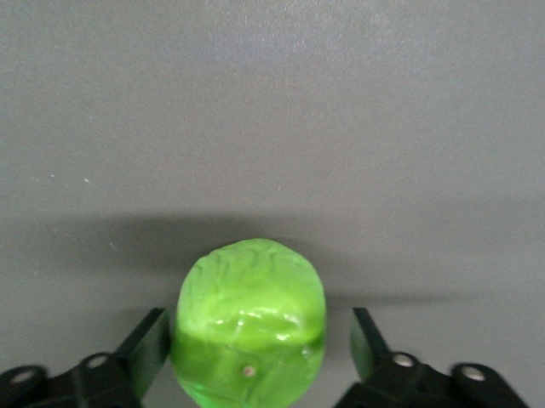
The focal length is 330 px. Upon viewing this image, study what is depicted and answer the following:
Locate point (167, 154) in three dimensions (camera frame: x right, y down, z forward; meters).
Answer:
(-0.055, -0.026, 0.169)

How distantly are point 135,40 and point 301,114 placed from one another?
0.087 m

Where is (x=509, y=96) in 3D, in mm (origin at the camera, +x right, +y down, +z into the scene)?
(125, -58, 173)

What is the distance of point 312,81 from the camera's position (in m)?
0.165

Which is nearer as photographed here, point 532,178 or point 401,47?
point 401,47

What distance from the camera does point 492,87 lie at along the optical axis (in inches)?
6.75

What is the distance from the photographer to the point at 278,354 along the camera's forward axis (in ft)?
0.391

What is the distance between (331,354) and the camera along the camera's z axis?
7.95 inches

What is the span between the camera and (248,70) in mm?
162

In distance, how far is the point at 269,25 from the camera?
0.158m

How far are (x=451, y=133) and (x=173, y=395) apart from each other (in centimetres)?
22.3

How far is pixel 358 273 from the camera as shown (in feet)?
0.626

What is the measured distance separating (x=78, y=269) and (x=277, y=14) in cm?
16.8

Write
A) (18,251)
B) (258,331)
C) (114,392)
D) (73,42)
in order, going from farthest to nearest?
(18,251) > (73,42) > (258,331) > (114,392)

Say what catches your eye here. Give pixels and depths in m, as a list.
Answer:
- apple [249,318]: 0.118 m

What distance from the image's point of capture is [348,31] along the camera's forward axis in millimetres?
161

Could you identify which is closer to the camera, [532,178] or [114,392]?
[114,392]

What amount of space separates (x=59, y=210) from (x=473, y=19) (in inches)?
9.20
